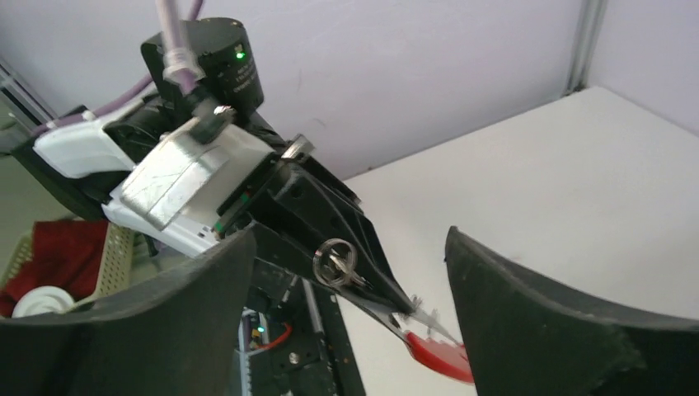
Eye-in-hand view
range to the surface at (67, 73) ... 21.3 inches
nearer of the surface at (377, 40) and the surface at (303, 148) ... the surface at (303, 148)
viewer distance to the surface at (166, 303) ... 3.1 inches
